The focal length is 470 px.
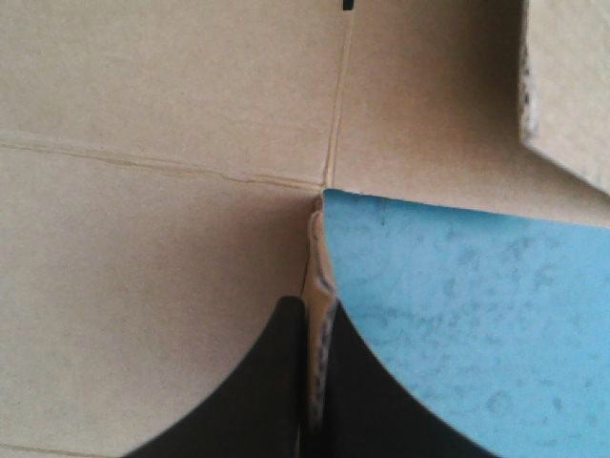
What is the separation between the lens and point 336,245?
0.568ft

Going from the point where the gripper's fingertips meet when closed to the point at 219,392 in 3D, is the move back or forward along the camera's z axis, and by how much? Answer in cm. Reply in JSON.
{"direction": "back", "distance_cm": 4.6}

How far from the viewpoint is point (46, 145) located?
16.1 cm

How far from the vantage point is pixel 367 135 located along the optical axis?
175mm

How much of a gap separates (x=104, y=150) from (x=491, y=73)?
0.14 metres

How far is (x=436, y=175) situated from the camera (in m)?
0.18

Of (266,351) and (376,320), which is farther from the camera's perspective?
(376,320)

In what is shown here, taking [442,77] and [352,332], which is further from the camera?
[442,77]

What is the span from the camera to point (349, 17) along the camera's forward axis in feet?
0.58

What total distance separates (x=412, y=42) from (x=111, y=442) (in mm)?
178

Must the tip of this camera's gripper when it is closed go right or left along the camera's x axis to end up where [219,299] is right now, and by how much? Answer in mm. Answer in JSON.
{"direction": "left", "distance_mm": 31}

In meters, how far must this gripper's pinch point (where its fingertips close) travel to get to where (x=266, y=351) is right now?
0.03

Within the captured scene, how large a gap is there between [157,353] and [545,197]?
0.15m

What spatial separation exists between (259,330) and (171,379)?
0.03 m

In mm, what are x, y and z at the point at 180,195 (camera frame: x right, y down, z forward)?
(-43, -4, 166)

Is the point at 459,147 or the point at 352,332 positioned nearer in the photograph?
the point at 352,332

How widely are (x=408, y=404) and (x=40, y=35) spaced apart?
16.4 cm

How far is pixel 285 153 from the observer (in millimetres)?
171

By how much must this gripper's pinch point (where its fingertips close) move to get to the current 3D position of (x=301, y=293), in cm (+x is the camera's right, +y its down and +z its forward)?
(-0.2, -0.1, 4.8)

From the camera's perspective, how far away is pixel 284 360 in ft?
0.28

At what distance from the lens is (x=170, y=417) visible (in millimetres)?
164

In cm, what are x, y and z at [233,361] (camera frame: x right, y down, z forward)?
(-2.5, 5.5, 16.7)

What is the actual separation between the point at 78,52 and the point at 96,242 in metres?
0.07

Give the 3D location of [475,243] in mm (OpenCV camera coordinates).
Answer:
(65, 14, 180)

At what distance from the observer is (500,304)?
0.18 meters
